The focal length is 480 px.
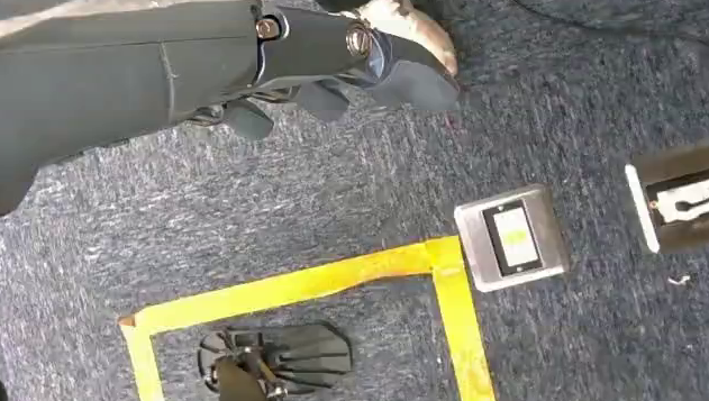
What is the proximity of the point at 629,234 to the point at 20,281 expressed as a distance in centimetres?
90.9

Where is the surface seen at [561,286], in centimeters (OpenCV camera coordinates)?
(25.5, 10.8, 61.1)

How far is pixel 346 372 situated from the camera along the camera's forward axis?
25.80 inches

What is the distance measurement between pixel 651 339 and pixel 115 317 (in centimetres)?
74.8

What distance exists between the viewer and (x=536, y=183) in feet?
2.021

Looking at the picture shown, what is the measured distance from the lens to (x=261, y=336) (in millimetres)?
671

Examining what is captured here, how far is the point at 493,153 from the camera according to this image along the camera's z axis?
2.053 feet

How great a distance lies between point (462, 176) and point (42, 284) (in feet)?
2.254

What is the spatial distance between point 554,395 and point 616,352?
0.092m

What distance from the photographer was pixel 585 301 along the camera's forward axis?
23.89 inches

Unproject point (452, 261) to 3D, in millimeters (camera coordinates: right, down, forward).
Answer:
(126, 80, 635)

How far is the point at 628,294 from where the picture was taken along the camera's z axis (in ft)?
1.966

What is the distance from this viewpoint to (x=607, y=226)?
60.2cm

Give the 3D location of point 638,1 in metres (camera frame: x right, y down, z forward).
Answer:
(0.333, -0.234, 0.598)

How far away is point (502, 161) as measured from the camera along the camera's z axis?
0.624 metres

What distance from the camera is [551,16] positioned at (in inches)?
24.17

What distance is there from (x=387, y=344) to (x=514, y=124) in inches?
13.00

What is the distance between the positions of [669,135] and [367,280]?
15.79 inches
